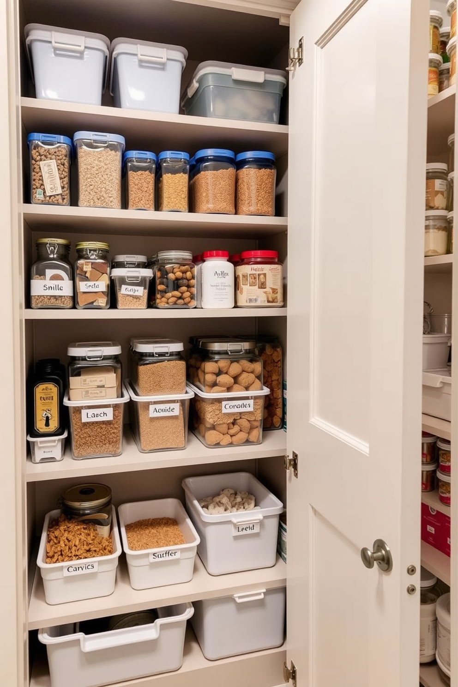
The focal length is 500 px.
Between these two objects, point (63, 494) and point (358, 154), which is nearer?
point (358, 154)

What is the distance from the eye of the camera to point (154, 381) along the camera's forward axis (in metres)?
1.50

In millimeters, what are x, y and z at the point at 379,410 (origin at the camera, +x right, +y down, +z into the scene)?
(277, 123, 927)

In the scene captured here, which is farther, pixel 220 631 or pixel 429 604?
pixel 220 631

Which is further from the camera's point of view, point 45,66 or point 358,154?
point 45,66

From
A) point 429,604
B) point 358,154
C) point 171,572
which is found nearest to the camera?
point 358,154

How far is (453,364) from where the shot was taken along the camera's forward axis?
2.79 ft

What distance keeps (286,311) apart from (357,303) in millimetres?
485

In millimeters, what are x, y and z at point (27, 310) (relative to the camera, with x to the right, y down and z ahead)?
(-520, -86, 1299)

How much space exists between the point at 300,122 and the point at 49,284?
80 cm

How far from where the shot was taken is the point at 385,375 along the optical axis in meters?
0.91

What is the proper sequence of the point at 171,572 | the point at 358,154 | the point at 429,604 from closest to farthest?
the point at 358,154 → the point at 429,604 → the point at 171,572

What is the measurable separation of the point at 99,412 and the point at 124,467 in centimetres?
17

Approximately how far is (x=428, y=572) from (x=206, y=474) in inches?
33.4

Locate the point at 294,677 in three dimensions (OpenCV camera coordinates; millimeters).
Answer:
(191, 972, 1466)

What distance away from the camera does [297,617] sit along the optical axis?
4.69 feet

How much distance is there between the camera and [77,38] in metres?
1.32

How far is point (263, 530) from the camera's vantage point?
62.1 inches

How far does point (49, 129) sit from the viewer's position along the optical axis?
1469mm

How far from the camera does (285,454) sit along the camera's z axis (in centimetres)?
155

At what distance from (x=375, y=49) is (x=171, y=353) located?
964mm

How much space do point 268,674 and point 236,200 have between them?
1471mm

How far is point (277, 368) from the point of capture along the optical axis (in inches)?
67.9
